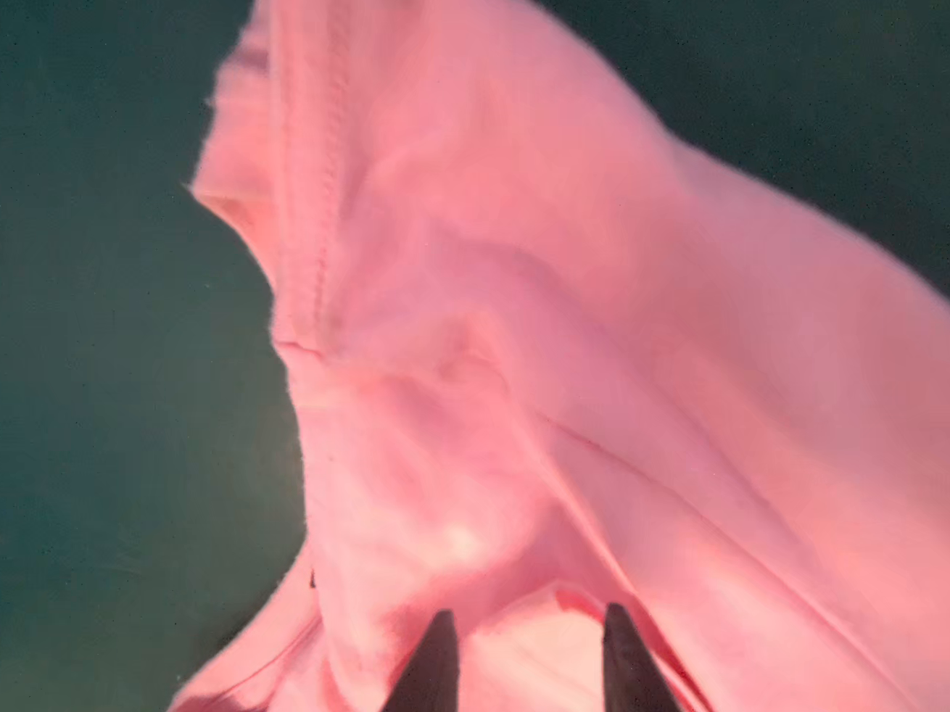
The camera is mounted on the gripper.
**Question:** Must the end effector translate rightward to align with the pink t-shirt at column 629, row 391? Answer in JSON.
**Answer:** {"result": true}

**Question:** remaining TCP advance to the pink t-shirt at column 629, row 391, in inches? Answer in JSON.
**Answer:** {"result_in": 0.9}

